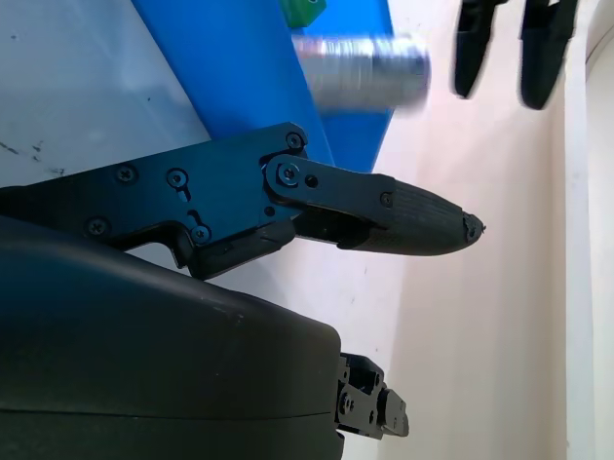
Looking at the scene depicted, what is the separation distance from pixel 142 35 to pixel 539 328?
1.502ft

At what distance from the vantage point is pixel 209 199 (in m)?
0.077

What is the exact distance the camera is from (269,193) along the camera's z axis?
8.1cm

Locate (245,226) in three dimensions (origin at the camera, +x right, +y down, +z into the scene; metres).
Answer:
(-0.013, -0.001, 0.079)

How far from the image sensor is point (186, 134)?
0.208 metres

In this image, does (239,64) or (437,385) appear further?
(437,385)

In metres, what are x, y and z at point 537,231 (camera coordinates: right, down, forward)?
(0.284, 0.002, 0.463)

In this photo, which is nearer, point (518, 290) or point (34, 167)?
point (34, 167)

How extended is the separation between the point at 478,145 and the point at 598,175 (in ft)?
0.553

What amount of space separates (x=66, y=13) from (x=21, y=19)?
0.058 feet

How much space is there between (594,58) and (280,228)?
729mm

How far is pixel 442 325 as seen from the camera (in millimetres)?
449

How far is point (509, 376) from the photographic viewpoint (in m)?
0.409

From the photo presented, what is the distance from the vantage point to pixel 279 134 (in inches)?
3.42

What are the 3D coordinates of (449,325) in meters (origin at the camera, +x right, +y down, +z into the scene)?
(0.168, 0.113, 0.447)

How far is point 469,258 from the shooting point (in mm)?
471

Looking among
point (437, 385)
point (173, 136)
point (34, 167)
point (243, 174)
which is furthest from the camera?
point (437, 385)

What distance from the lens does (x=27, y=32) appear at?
0.143m

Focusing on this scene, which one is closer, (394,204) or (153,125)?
(394,204)

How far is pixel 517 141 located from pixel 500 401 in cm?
34.1

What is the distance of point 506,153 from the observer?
52.4cm

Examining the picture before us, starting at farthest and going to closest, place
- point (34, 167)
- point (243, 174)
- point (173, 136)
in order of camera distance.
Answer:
point (173, 136), point (34, 167), point (243, 174)

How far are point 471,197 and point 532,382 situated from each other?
0.775 feet
